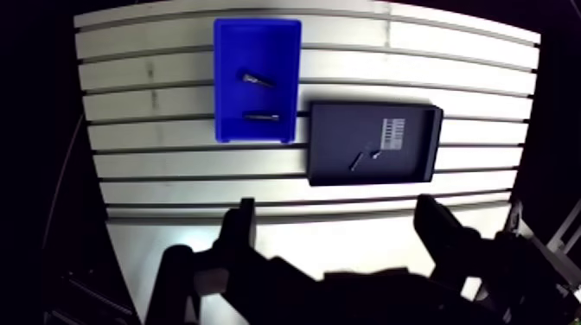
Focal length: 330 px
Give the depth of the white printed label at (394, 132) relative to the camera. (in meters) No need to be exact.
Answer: Roughly 0.50 m from the viewpoint.
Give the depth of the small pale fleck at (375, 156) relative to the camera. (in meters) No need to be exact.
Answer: Roughly 0.51 m from the viewpoint.
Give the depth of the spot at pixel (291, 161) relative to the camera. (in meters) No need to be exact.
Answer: Roughly 0.51 m from the viewpoint.
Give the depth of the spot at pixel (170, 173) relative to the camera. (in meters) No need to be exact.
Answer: Roughly 0.51 m from the viewpoint.
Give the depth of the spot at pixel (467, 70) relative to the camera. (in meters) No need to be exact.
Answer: Roughly 0.47 m from the viewpoint.
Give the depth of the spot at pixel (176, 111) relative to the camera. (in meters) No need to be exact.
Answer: Roughly 0.47 m from the viewpoint.
